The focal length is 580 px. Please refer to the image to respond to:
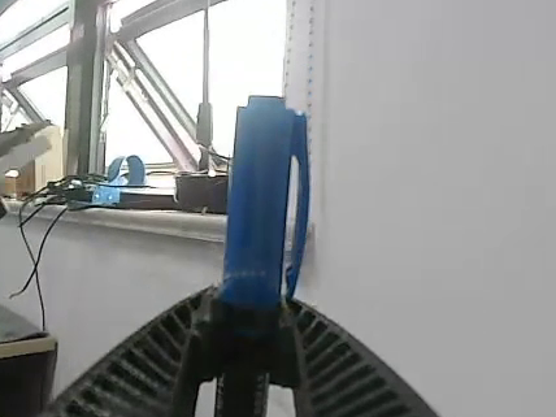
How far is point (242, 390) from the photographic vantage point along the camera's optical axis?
0.123 metres

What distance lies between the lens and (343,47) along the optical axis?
66.0 centimetres

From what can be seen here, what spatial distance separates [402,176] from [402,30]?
0.151 m

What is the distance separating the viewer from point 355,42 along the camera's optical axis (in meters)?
0.648

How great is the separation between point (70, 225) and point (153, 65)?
1.246 feet

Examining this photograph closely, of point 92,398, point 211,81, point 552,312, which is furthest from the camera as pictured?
point 211,81

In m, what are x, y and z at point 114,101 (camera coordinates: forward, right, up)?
(1.368, -0.381, 0.249)

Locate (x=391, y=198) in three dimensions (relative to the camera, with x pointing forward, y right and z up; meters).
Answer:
(0.600, 0.117, 0.011)

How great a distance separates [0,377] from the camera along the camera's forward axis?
1.311m

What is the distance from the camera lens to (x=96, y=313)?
44.66 inches

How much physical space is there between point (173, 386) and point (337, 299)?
562mm

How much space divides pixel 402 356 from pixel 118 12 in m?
1.094

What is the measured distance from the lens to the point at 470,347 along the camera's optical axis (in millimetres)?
520

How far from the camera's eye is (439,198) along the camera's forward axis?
556 millimetres

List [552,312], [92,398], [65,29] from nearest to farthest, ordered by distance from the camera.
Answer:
[92,398] < [552,312] < [65,29]

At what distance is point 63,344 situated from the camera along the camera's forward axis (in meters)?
1.252

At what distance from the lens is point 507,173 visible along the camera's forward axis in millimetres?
505

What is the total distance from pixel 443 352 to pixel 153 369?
484 millimetres

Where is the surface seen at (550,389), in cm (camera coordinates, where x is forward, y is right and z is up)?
(46.6, 21.4, -14.2)

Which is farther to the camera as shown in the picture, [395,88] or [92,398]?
[395,88]

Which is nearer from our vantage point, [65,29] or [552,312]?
[552,312]

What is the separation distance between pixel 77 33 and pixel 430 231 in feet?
4.058

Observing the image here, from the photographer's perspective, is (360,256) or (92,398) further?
(360,256)
